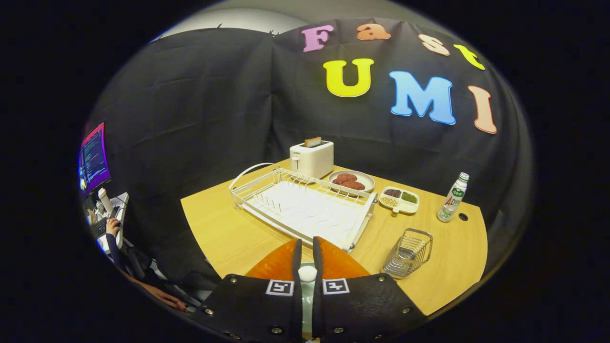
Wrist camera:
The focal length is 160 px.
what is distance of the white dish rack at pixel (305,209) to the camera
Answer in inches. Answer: Maybe 19.2 inches.
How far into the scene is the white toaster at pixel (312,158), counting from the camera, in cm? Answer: About 62.3 centimetres from the camera.
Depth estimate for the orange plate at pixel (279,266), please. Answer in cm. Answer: It's 8.9 centimetres away.
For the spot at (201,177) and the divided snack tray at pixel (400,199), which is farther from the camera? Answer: Looks like the spot at (201,177).
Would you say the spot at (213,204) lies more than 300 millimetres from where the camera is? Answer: Yep
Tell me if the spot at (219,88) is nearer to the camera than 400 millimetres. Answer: Nope
